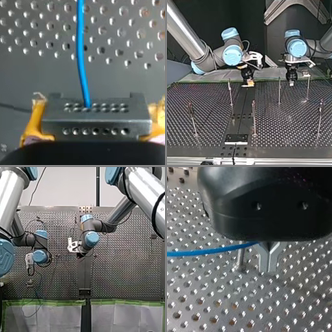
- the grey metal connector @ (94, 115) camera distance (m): 0.113
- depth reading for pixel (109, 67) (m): 0.305
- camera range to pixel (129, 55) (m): 0.295
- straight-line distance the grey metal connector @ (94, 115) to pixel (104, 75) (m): 0.197
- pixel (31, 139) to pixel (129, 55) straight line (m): 0.198
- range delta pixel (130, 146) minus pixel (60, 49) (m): -0.237
